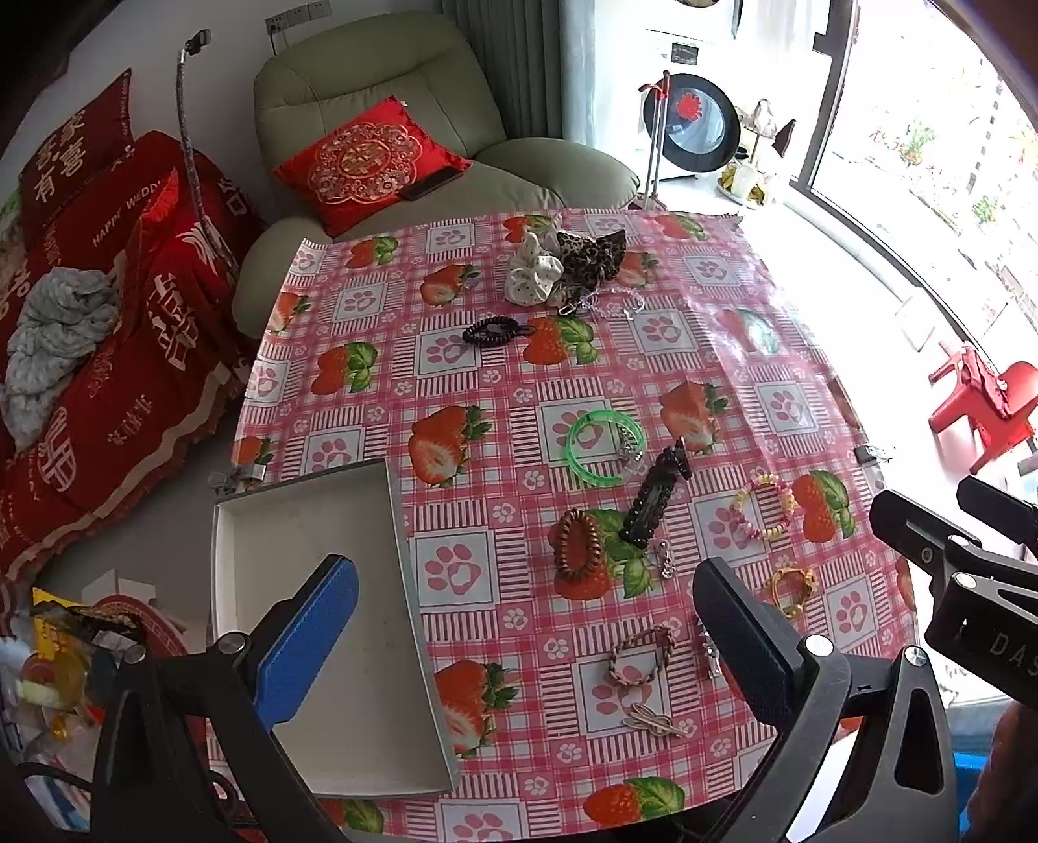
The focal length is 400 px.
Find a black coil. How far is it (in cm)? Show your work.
Pixel: (492, 332)
Edges: (461, 337), (532, 325)
Span in the image = √((532 − 461)² + (337 − 325)²) = 72 px
Actual span ≈ 8.8 cm
Distance from the camera = focal length × actual span / span in the image = 400 × 8.8 / 72 = 48.9 cm
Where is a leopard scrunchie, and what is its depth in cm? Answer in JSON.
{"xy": [589, 257], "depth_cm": 49.1}
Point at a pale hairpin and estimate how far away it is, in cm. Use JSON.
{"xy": [656, 720], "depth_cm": 27.1}
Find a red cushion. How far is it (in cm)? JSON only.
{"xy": [366, 162], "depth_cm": 82.2}
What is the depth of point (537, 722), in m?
0.279
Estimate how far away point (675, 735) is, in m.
0.263
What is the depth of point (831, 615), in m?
0.297
